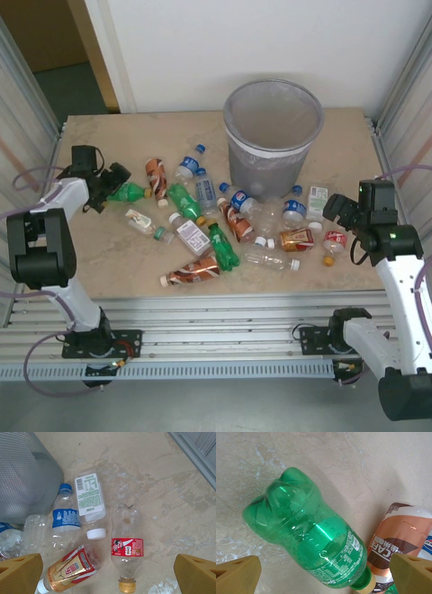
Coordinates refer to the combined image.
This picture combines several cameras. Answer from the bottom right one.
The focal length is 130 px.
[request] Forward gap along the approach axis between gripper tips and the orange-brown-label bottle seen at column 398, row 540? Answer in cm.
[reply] 6.0 cm.
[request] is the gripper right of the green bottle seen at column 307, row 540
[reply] Yes.
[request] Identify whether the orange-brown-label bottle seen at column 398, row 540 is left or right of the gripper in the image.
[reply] Right.
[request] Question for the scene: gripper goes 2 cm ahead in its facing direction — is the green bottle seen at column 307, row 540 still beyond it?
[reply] No.
